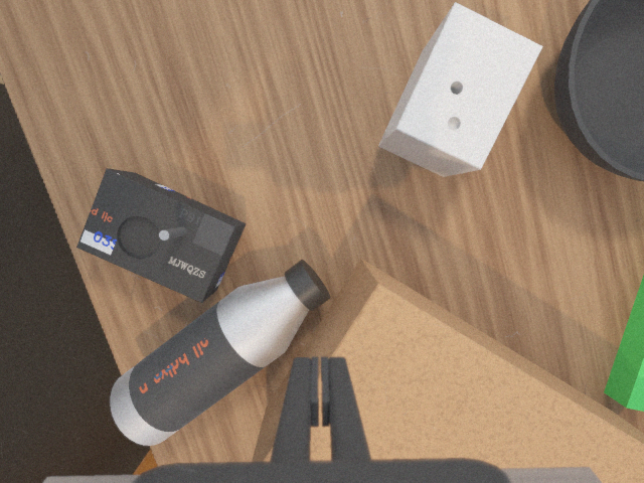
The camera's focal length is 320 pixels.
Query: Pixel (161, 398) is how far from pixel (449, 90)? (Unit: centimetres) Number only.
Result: 22.7
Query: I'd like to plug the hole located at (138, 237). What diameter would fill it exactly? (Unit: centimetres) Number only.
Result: 2.6
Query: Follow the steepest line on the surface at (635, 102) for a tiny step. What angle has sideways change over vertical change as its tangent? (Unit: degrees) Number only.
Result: 90
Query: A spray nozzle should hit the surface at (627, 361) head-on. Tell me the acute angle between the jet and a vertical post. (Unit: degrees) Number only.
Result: 90
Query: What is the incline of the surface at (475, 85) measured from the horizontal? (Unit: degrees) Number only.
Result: 0
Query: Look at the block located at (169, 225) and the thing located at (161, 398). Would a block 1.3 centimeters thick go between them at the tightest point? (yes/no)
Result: No.
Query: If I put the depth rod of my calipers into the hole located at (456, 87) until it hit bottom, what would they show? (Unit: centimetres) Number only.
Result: 1.1
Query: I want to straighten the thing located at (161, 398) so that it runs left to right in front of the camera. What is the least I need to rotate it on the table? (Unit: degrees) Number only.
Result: 37
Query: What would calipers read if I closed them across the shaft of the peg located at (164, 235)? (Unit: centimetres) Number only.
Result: 0.5
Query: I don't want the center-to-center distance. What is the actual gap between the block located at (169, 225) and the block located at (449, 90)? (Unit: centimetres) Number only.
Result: 10.3
